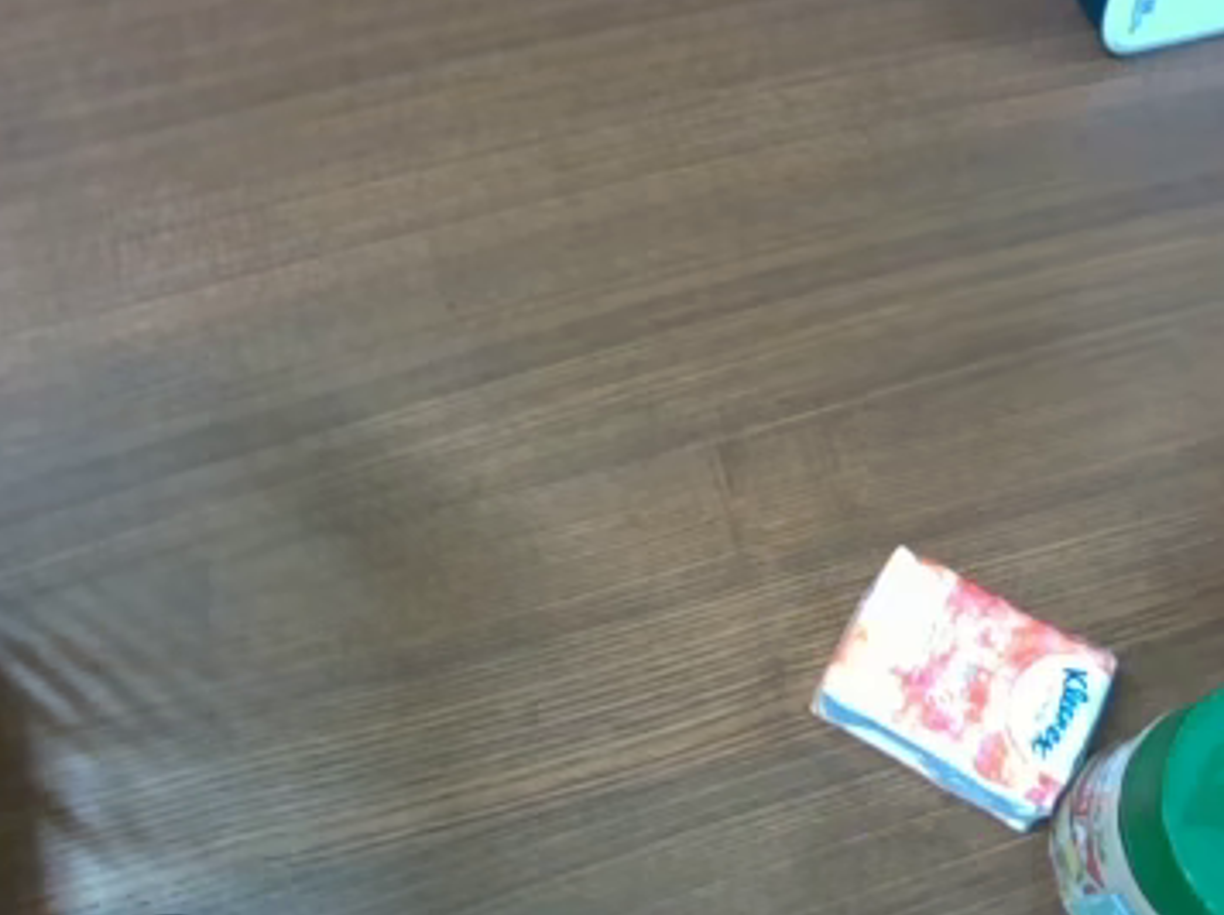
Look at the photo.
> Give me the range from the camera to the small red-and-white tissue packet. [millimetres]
316 mm
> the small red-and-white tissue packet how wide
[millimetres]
74 mm
